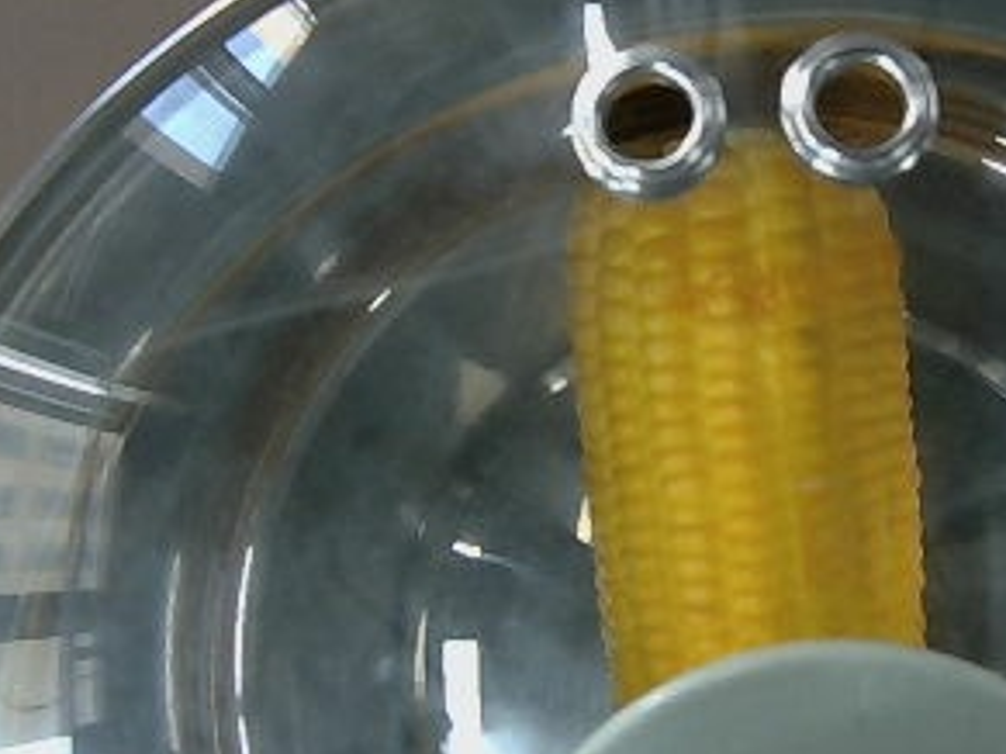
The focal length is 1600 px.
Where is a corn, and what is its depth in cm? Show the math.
Location: (741, 306)
Edges: (584, 427), (907, 391)
Span in the image = √((907 - 584)² + (427 - 391)²) = 325 px
Real span ≈ 4.8 cm
Distance from the camera = focal length · real span / span in the image = 1600 · 4.8 / 325 = 23.6 cm
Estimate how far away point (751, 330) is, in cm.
22.5
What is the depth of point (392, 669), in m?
0.273
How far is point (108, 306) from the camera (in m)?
0.200
